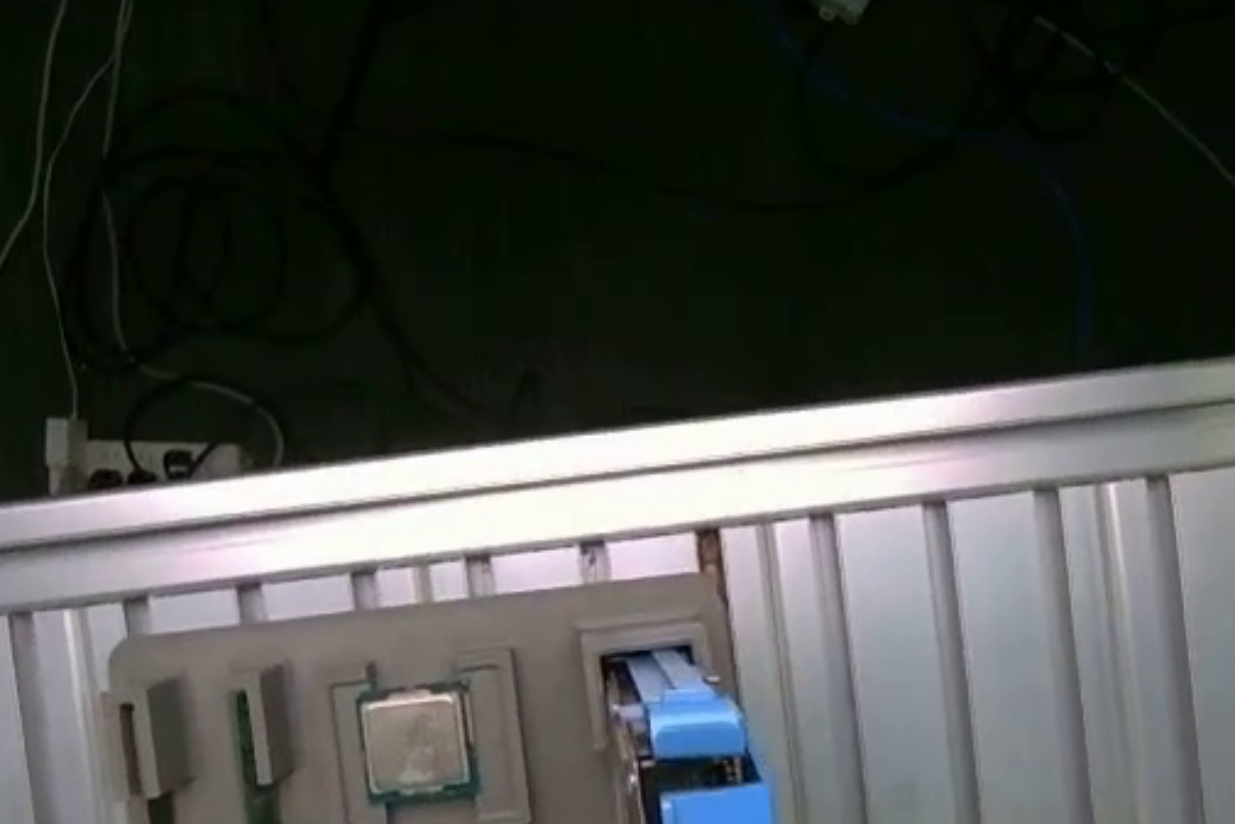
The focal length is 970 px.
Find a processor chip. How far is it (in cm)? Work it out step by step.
Position in the image: (412, 729)
Edge pixels: (410, 690), (421, 797)
Size in pixels = √((421 − 410)² + (797 − 690)²) = 108 px
Actual size ≈ 3.5 cm
Depth = focal length × actual size / size in pixels = 970 × 3.5 / 108 = 31.4 cm
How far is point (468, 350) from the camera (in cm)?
116.0
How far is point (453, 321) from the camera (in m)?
1.159
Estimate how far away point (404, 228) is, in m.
1.156
